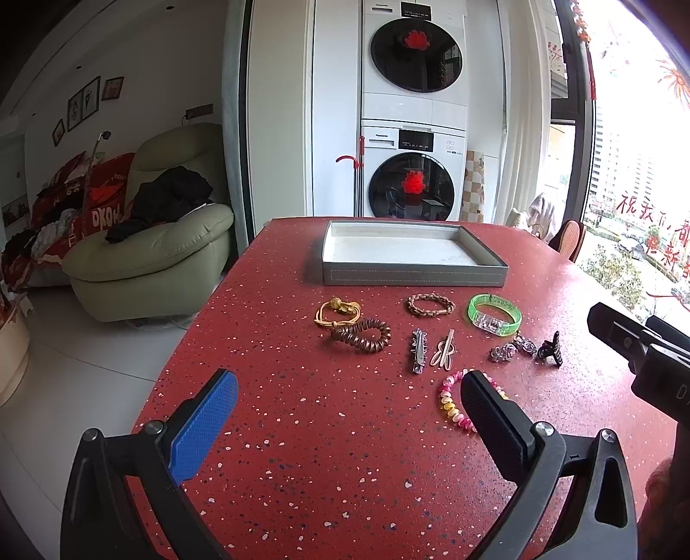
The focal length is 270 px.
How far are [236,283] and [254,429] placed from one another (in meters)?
0.26

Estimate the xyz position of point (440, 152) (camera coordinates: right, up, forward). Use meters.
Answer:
(0.505, 0.778, 1.247)

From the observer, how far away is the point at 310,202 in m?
1.30

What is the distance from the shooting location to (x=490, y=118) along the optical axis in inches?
48.82

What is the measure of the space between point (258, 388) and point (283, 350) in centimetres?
5.5

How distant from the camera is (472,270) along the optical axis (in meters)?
0.36

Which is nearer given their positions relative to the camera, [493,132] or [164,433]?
[164,433]

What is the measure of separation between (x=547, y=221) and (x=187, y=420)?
1262 millimetres

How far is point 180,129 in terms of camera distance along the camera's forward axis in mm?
1186

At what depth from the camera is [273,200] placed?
1.13 metres

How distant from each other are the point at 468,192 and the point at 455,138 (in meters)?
0.35

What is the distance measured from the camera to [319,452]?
0.563ft

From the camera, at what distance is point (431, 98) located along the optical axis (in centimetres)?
107.7

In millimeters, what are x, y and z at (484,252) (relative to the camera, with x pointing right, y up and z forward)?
(250, 78, 438)

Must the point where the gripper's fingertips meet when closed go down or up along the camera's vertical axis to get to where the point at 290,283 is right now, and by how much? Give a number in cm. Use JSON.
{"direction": "up", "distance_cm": 5.1}

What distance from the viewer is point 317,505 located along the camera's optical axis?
0.442ft

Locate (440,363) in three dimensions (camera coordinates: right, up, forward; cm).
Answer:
(9.2, -6.8, 24.6)

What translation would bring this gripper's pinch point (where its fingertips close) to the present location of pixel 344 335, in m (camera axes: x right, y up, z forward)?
(-0.003, -0.005, 0.126)

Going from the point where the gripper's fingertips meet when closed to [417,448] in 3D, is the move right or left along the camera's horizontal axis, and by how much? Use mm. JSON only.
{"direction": "right", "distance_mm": 52}

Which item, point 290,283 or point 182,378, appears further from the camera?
point 290,283

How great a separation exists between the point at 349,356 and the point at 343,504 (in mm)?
146

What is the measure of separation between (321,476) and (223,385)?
0.11 metres

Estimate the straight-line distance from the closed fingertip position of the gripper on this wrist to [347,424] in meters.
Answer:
0.09

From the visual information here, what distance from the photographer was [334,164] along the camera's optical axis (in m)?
1.33

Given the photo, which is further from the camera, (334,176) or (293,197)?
(334,176)

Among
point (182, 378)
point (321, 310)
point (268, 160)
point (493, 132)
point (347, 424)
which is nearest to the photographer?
point (347, 424)

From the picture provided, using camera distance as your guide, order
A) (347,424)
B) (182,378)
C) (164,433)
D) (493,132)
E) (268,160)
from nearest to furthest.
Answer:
(164,433) < (347,424) < (182,378) < (268,160) < (493,132)
